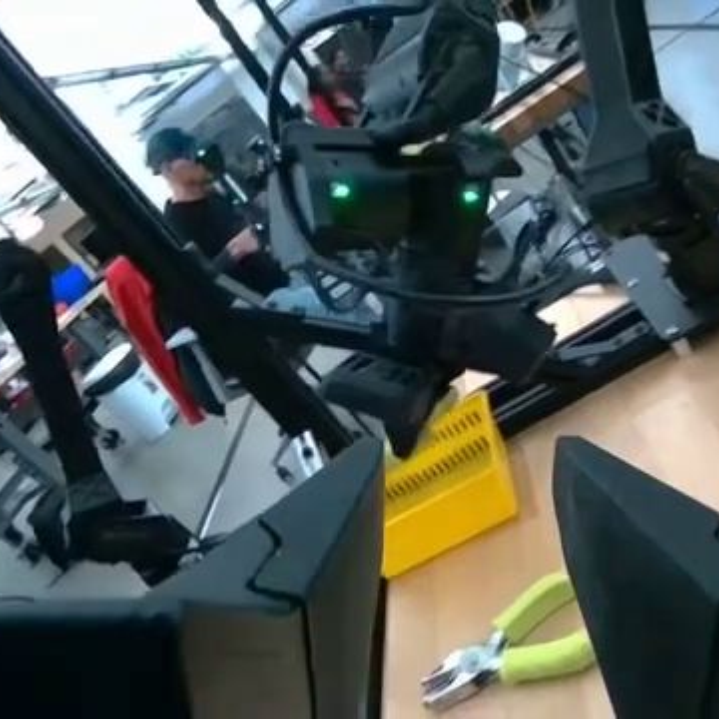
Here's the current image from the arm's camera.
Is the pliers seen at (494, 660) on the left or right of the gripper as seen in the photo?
right
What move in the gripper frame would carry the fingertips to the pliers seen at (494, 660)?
right 0.037 m / down 0.255 m / forward 0.206 m
